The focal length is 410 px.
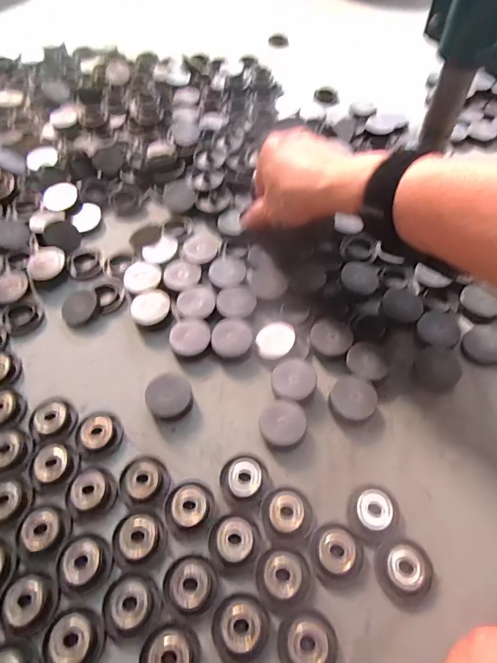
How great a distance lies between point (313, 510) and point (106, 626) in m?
0.136

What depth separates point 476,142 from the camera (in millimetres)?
484

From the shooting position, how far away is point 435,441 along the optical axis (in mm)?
289

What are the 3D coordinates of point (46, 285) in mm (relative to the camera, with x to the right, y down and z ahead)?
(-181, -42, 371)

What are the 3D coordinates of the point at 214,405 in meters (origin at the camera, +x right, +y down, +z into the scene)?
(-0.025, 0.055, 0.308)

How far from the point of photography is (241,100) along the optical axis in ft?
1.751

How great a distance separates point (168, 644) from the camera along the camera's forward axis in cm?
22.5

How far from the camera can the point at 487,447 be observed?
28.7 cm

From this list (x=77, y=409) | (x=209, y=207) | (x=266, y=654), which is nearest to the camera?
(x=266, y=654)

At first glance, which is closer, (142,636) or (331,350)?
(142,636)

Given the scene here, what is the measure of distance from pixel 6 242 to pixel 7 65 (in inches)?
14.97

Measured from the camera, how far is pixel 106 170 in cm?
44.2

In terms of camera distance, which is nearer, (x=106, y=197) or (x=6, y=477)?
(x=6, y=477)

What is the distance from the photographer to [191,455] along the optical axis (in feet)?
0.938

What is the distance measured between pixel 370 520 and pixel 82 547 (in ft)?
0.576

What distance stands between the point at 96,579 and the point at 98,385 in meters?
0.132

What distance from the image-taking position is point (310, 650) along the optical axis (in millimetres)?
221

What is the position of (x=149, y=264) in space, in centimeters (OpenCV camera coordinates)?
(-9.1, -6.2, 38.2)

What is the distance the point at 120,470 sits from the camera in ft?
0.912

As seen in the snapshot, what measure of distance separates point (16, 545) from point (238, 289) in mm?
237

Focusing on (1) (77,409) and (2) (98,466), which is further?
(1) (77,409)

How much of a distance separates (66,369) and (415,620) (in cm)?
28.7

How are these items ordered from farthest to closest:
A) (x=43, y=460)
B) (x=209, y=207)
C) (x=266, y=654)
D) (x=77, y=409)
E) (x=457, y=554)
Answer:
1. (x=209, y=207)
2. (x=77, y=409)
3. (x=43, y=460)
4. (x=457, y=554)
5. (x=266, y=654)
